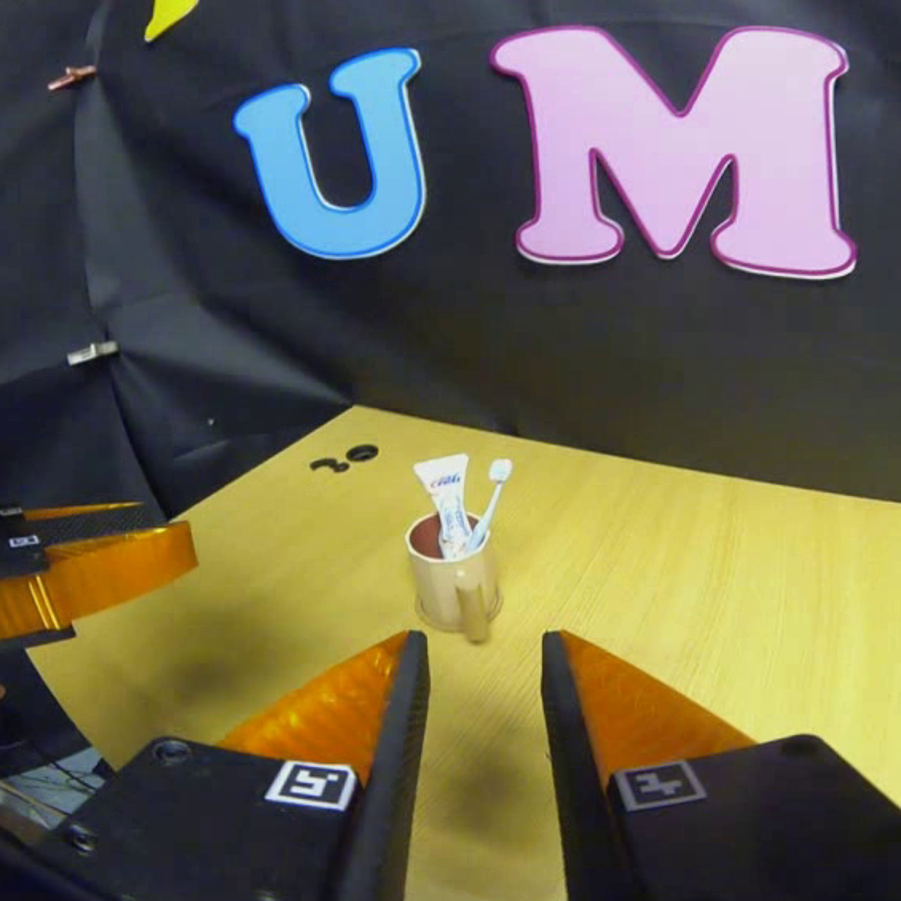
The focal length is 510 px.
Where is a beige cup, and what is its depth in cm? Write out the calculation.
Position in the image: (455, 581)
Edge pixels: (414, 583), (497, 572)
Apparent size = sqrt((497 - 414)^2 + (583 - 572)^2) = 84 px
Real size: about 7.6 cm
Depth = focal length * real size / apparent size = 510 * 7.6 / 84 = 46.1 cm
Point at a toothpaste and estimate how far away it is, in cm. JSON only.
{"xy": [440, 472], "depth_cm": 45.7}
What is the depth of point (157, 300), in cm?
80.9
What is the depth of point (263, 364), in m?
0.899
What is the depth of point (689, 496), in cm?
62.0
